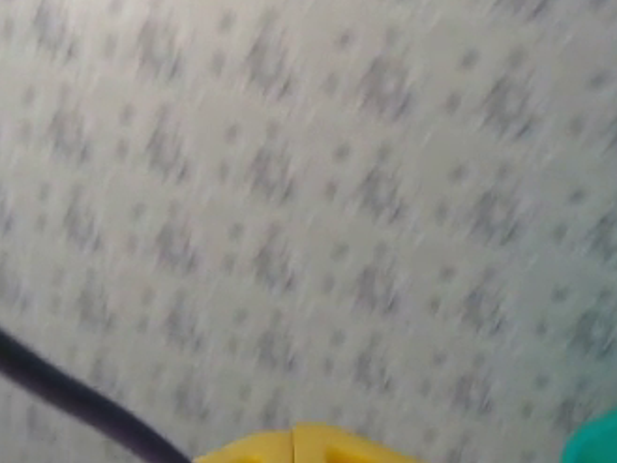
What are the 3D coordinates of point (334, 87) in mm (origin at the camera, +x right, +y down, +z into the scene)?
(19, -105, 530)

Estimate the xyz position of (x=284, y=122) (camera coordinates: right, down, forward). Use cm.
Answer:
(-1.9, -8.3, 55.1)

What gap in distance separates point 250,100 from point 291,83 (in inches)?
1.40

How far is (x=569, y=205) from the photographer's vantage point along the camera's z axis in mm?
540

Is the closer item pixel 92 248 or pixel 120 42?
pixel 120 42

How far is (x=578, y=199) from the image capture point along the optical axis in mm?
537

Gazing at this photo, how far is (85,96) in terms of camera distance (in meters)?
0.573

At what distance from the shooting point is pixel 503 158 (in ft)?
1.745

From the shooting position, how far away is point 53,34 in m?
0.552

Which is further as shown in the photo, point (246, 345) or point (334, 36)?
point (246, 345)

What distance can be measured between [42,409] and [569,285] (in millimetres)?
533

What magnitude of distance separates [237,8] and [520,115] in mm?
214

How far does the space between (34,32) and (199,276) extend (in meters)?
0.242

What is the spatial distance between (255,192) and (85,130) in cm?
14.9

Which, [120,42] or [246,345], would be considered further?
[246,345]

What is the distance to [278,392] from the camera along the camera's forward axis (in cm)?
68.4

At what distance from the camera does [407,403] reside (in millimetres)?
660

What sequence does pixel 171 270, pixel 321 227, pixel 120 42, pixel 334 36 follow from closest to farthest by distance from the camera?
1. pixel 334 36
2. pixel 120 42
3. pixel 321 227
4. pixel 171 270

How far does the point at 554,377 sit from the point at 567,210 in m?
0.155

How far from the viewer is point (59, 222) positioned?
63.9 cm

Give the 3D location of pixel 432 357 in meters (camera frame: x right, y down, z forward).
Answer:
(0.104, 0.105, 0.630)

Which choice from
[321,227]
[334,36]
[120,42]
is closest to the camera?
[334,36]

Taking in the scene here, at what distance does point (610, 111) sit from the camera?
501 mm
